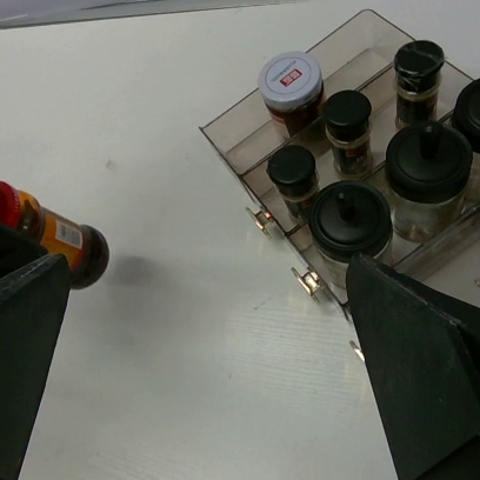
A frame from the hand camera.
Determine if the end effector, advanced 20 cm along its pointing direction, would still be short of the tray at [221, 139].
Yes
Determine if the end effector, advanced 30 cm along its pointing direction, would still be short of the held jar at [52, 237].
No
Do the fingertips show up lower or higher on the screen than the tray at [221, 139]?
Lower
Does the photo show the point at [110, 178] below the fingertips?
No
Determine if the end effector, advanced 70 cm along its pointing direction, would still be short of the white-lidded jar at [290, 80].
No
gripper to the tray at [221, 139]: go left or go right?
Right
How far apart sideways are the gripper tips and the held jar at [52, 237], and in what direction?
13.4 cm to the left
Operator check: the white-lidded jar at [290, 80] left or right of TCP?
Right
